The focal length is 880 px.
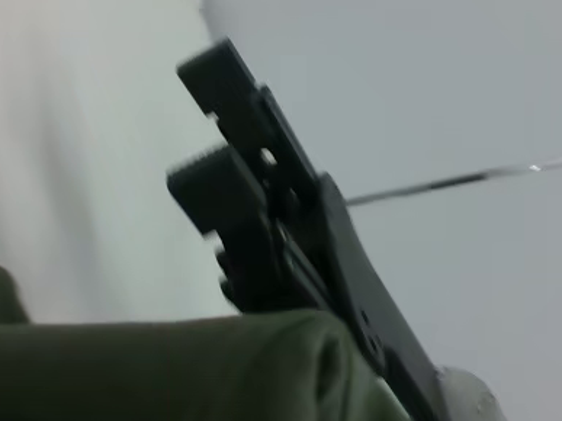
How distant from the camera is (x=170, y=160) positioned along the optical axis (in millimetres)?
552

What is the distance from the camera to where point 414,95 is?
67.8cm

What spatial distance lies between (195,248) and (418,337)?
0.650ft

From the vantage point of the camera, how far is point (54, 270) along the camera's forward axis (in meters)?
0.36

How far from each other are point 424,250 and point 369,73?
14.2 cm

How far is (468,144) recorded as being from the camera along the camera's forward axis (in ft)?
2.19

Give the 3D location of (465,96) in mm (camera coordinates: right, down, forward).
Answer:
(137, -85, 671)

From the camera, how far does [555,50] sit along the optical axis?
0.66m

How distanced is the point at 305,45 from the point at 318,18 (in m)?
0.02

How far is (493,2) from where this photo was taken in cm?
67.2

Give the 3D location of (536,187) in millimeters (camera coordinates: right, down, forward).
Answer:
(185, -16, 656)

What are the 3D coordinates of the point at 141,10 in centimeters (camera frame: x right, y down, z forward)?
(-8.7, -12.4, 54.9)

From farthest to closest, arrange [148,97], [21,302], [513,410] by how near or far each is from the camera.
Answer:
[513,410], [148,97], [21,302]

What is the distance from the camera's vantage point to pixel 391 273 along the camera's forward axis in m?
0.67

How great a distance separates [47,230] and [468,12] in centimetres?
42.5

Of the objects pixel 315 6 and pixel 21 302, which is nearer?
pixel 21 302

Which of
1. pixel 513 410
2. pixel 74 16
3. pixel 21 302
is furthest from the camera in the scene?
pixel 513 410

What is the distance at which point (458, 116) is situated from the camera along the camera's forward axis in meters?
0.67

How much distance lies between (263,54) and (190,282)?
237 mm

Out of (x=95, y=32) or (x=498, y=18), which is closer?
(x=95, y=32)

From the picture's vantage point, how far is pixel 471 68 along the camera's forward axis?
2.203ft

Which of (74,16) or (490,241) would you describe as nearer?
(74,16)

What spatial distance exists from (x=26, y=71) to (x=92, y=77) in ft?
0.25
